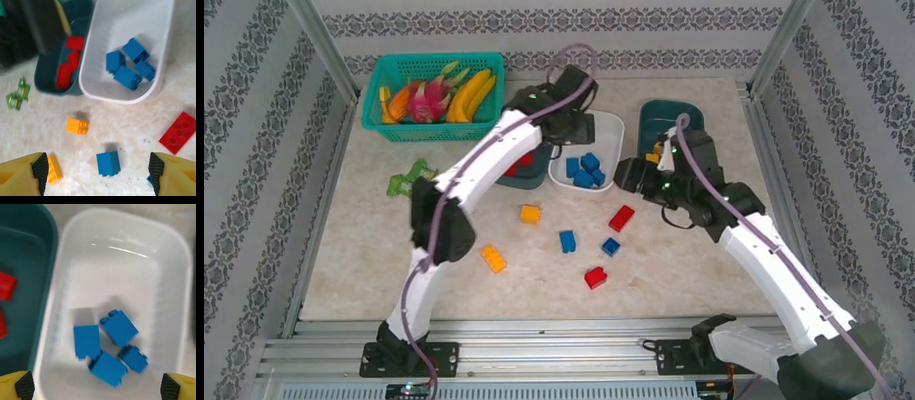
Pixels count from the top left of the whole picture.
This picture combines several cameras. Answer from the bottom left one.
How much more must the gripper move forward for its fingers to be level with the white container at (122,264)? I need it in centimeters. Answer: About 21 cm.
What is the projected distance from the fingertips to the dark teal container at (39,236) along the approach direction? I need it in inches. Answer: Around 8 in forward.
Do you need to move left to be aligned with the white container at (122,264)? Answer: No.
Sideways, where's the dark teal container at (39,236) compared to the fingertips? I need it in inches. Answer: It's 3 in to the left.
